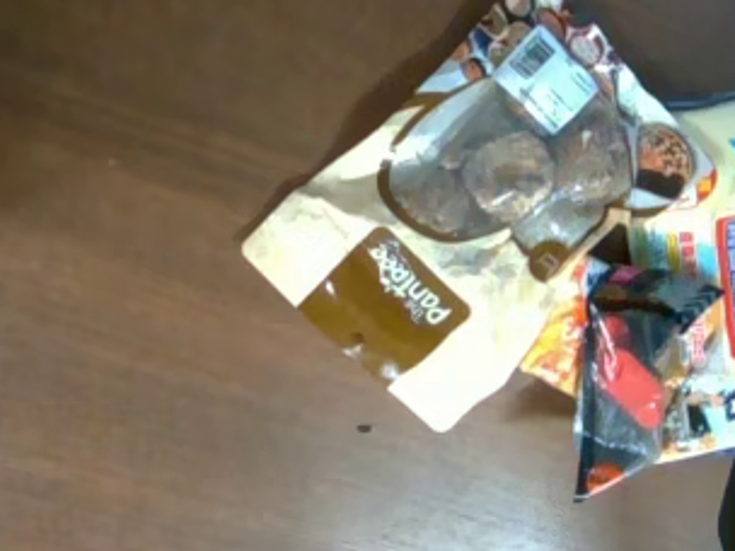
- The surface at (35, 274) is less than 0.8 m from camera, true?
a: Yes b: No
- a
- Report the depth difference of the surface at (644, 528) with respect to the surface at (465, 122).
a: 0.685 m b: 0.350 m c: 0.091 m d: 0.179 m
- c
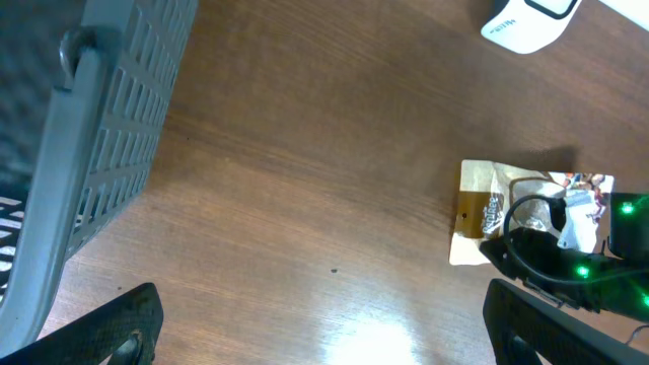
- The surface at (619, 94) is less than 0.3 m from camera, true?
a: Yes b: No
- b
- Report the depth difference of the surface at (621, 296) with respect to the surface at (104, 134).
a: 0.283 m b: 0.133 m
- b
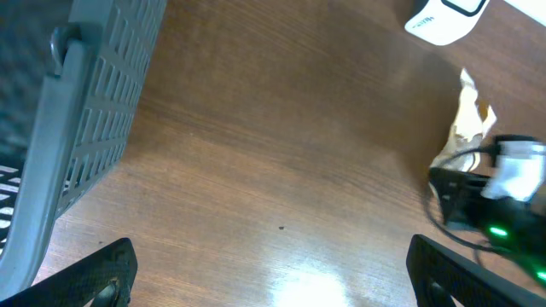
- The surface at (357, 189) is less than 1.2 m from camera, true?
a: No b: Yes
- b
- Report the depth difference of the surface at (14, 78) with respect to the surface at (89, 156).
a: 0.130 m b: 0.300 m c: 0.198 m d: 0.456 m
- a
